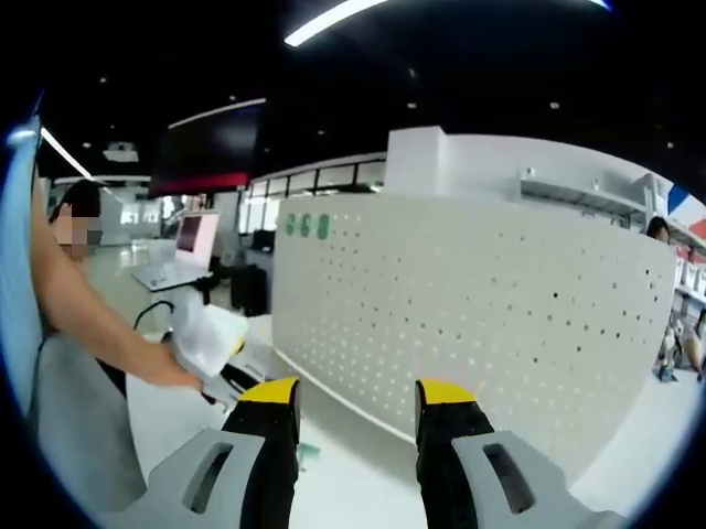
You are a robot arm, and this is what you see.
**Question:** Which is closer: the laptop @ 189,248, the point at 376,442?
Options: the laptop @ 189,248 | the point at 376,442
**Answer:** the point at 376,442

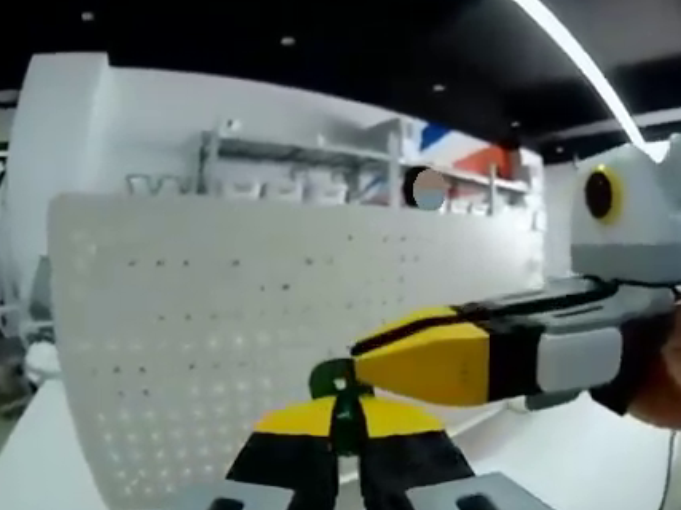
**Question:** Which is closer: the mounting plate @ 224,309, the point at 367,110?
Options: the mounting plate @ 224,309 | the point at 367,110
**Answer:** the mounting plate @ 224,309

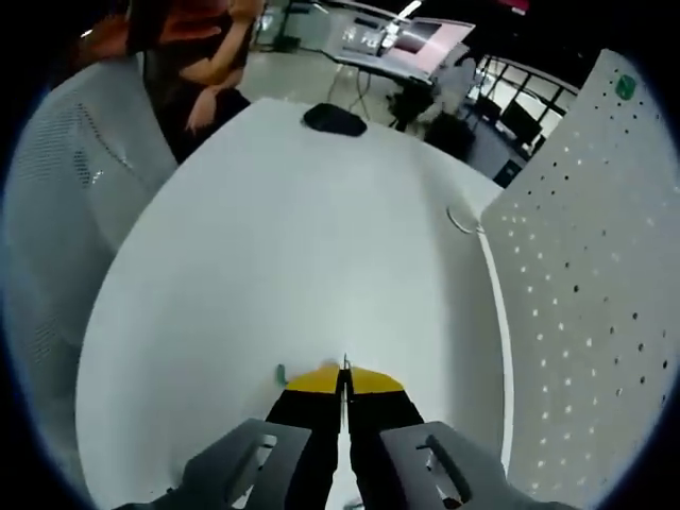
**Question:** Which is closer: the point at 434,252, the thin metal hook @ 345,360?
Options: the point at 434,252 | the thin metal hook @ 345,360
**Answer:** the thin metal hook @ 345,360

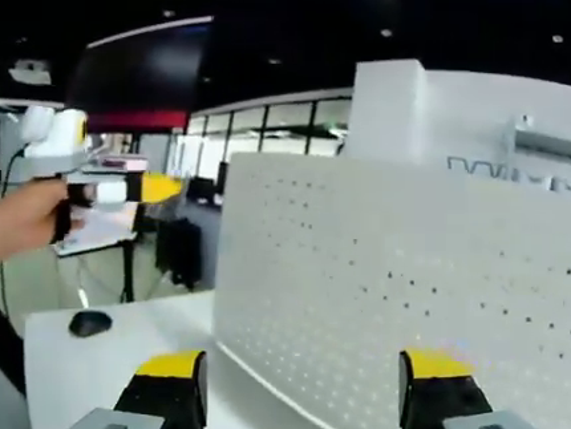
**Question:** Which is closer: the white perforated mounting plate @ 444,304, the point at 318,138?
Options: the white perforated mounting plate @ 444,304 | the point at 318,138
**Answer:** the white perforated mounting plate @ 444,304

